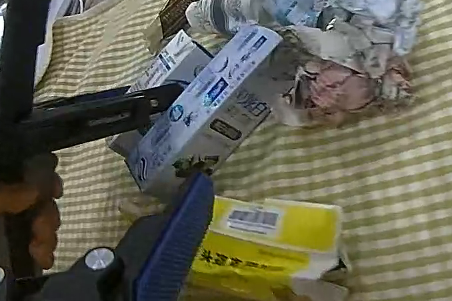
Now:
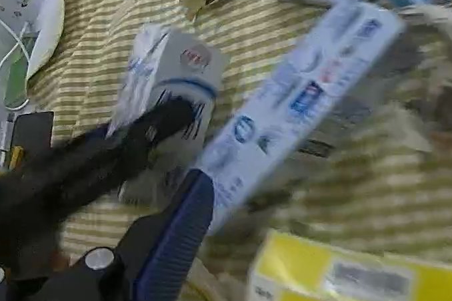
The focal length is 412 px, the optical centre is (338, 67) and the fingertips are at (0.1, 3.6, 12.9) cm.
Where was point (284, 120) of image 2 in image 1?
[202, 104]
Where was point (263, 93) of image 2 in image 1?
[190, 88]
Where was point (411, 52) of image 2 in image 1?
[294, 62]
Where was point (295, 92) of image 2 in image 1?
[211, 86]
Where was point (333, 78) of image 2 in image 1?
[234, 75]
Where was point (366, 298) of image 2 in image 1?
[250, 231]
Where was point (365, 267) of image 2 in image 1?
[252, 210]
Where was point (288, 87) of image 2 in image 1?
[206, 83]
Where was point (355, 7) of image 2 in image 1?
[252, 29]
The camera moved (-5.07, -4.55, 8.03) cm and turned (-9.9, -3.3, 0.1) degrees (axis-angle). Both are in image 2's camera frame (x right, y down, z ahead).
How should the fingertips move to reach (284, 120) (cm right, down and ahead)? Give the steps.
Same point in image 1: (202, 104)
Lens distortion: small
Without the rotation = (202, 104) rotated by (9.9, 3.3, -0.1) degrees = (228, 33)
Parallax in y = 33 - 120 = -87 px
Pixels from centre = 33 - 67 = -34 px
Depth = (focal length * move down - pixels from centre * move ahead) / parallax = (412 * (-4.55) - (-34) * 8.03) / (-87) = (-1874.6 - (-273.02)) / (-87) = -1601.58 / (-87) = 18.4 cm
Right of the camera = (x - centre x) * depth / focal length = (284 - 338) * 18.4 / 412 = -2.4 cm
Down from the camera = (y - centre y) * depth / focal length = (120 - 67) * 18.4 / 412 = 2.4 cm
From the fingertips = (right, down, depth) - fingertips = (-2.4, 2.4, 18.4) - (0.1, 3.6, 12.9) = (-2.5, -1.2, 5.5) cm
Would closing now pinch that exact spot? no
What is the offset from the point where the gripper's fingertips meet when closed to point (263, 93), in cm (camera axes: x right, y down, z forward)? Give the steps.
Same point in image 1: (190, 88)
Lens distortion: small
Without the rotation = (190, 88) rotated by (9.9, 3.3, -0.1) degrees = (215, 17)
Parallax in y = 17 - 93 = -76 px
Pixels from centre = 17 - 67 = -50 px
Depth = (focal length * move down - pixels from centre * move ahead) / parallax = (412 * (-4.55) - (-50) * 8.03) / (-76) = (-1874.6 - (-401.5)) / (-76) = -1473.1 / (-76) = 19.4 cm
Right of the camera = (x - centre x) * depth / focal length = (263 - 338) * 19.4 / 412 = -3.5 cm
Down from the camera = (y - centre y) * depth / focal length = (93 - 67) * 19.4 / 412 = 1.2 cm
From the fingertips = (right, down, depth) - fingertips = (-3.5, 1.2, 19.4) - (0.1, 3.6, 12.9) = (-3.6, -2.4, 6.5) cm
Would closing now pinch that exact spot? no
